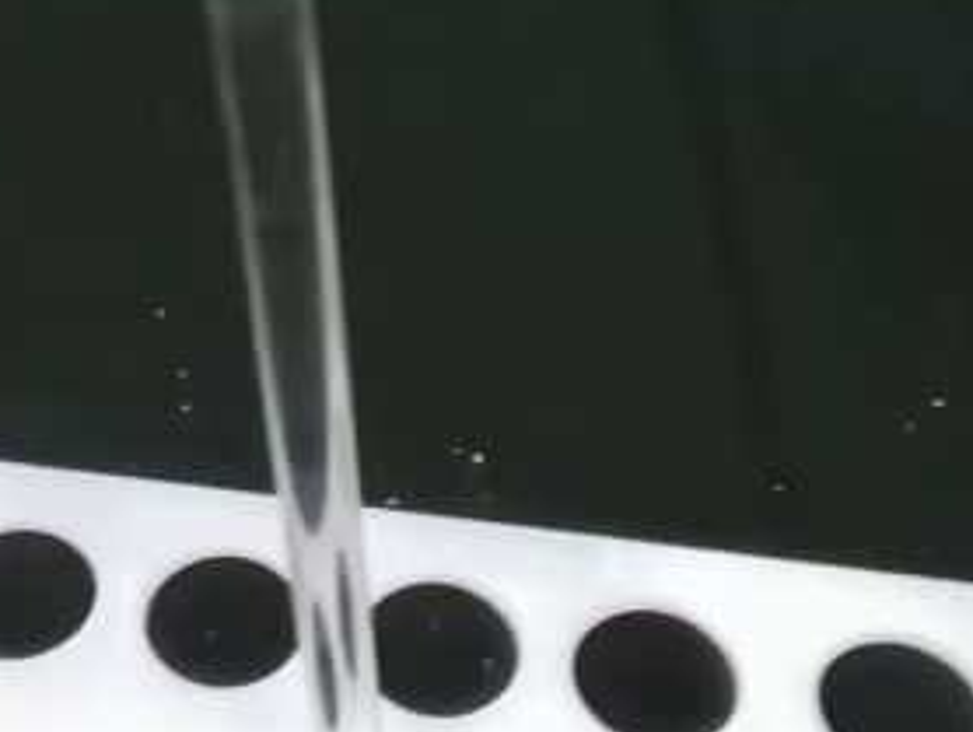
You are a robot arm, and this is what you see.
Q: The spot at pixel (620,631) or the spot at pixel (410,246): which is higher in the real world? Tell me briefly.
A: The spot at pixel (620,631) is higher.
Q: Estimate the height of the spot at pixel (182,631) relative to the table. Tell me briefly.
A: It's 0.077 metres up.
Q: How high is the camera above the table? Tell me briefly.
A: It's 0.334 metres up.
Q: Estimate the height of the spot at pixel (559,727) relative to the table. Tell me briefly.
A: It's 0.089 metres up.
